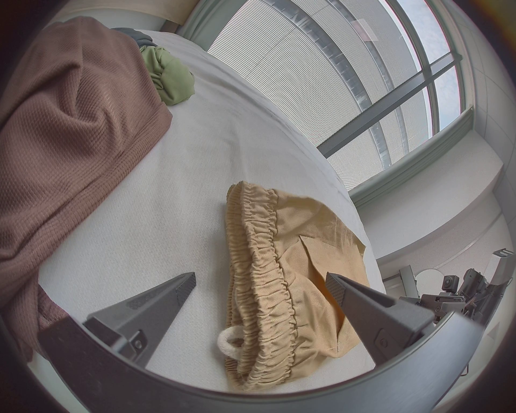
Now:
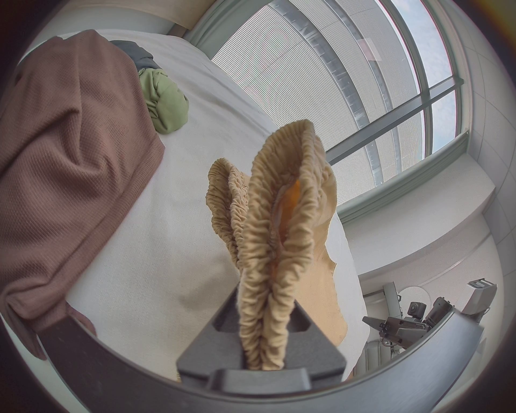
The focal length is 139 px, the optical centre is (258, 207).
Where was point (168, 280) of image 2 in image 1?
[182, 262]
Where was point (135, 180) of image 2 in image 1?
[138, 141]
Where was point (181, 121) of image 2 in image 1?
[188, 92]
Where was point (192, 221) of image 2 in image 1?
[209, 190]
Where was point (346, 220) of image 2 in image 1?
[359, 205]
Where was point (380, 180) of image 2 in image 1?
[389, 162]
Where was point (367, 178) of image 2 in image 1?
[375, 162]
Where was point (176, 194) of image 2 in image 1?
[188, 160]
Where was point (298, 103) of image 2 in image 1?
[300, 86]
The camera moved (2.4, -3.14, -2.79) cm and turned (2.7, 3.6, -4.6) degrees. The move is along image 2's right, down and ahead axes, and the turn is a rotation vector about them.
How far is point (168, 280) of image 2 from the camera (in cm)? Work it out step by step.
Match in image 1: (182, 262)
Lens distortion: too large to triangulate
Depth ≈ 10.7 cm
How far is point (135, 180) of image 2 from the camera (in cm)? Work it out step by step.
Match in image 1: (138, 141)
Lens distortion: too large to triangulate
Depth ≈ 11.1 cm
